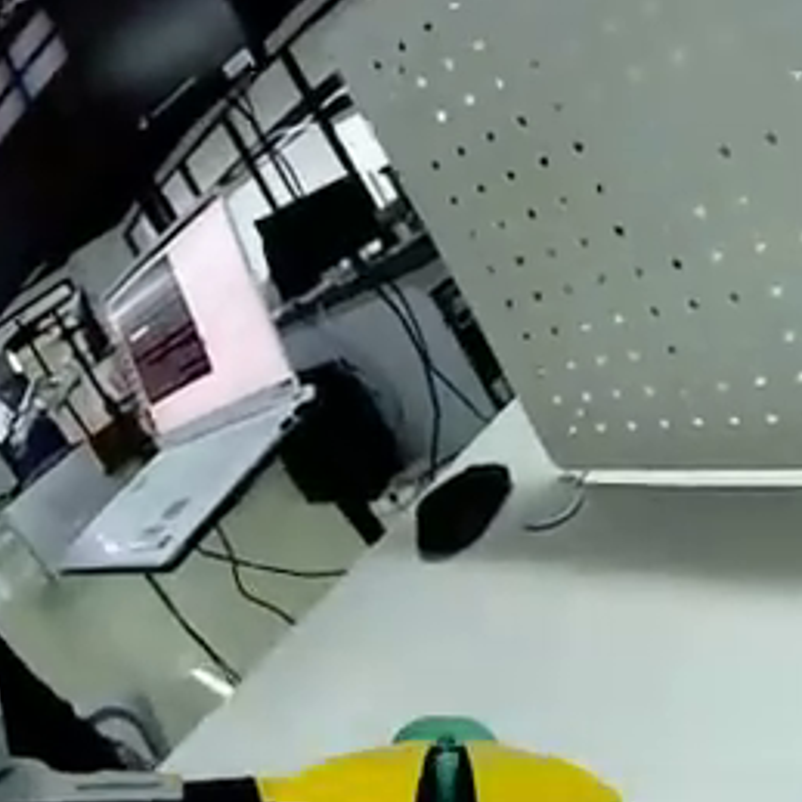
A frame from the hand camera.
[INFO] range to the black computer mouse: 54 cm.
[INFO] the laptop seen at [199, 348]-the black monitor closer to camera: The laptop.
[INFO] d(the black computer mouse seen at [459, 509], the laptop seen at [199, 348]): 41 cm.
